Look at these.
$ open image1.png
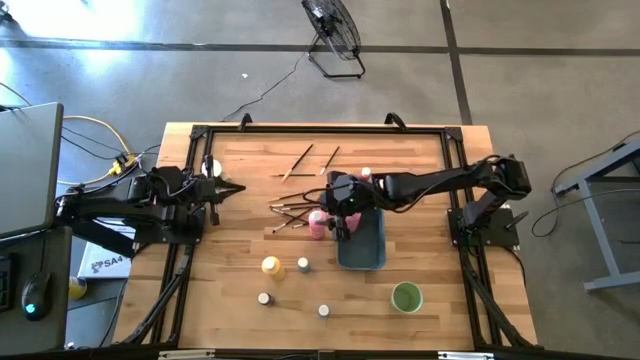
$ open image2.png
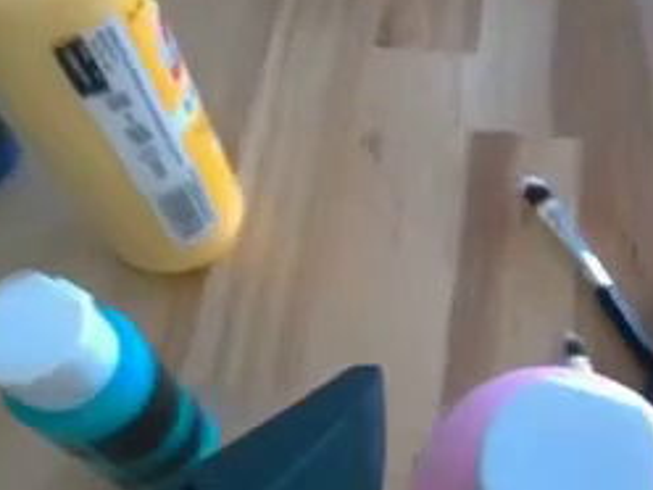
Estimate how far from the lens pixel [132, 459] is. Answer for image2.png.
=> approximately 253 mm
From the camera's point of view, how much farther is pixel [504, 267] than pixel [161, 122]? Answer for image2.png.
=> approximately 47 mm
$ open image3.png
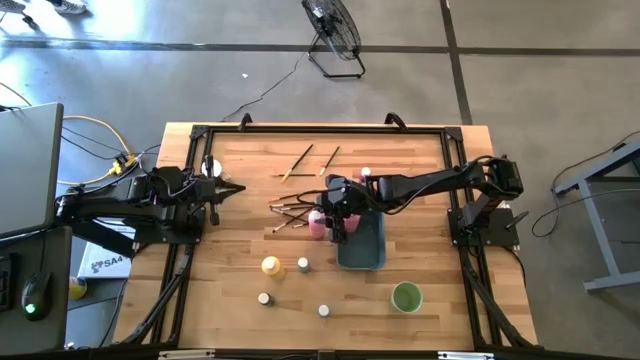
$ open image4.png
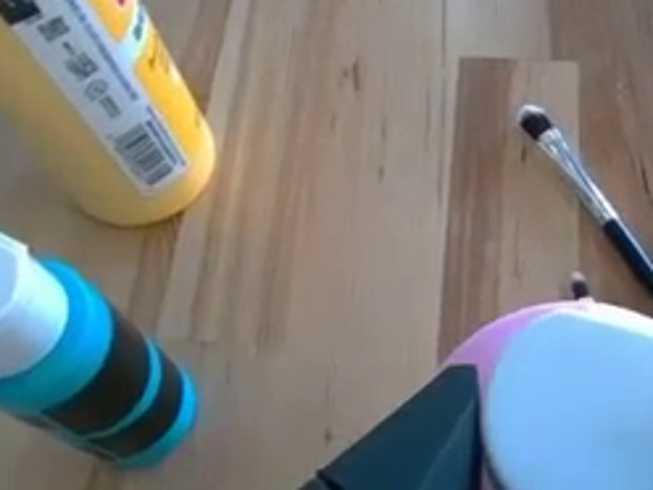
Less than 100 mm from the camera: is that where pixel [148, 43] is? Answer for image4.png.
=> no
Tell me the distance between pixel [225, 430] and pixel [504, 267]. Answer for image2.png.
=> approximately 111 mm
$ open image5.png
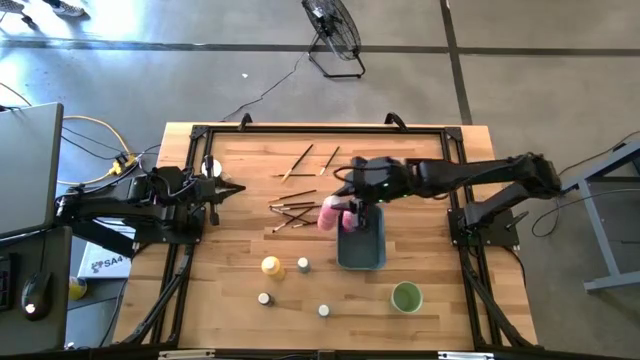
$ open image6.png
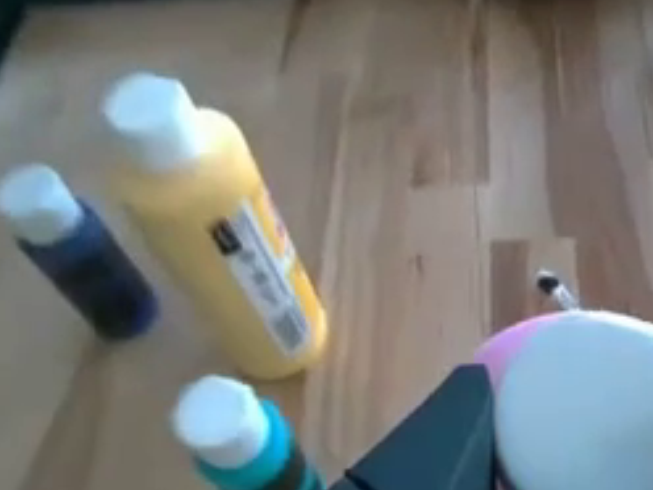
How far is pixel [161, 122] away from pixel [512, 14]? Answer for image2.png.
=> approximately 177 mm
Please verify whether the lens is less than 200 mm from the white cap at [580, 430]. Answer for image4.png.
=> yes
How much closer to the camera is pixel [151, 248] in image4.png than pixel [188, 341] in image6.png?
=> 151 mm
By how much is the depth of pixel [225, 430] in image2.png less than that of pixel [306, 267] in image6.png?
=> 164 mm
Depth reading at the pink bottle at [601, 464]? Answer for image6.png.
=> approximately 87 mm
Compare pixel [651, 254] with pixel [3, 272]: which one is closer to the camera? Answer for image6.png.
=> pixel [651, 254]
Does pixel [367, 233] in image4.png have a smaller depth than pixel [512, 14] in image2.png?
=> yes
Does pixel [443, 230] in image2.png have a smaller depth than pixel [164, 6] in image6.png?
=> yes
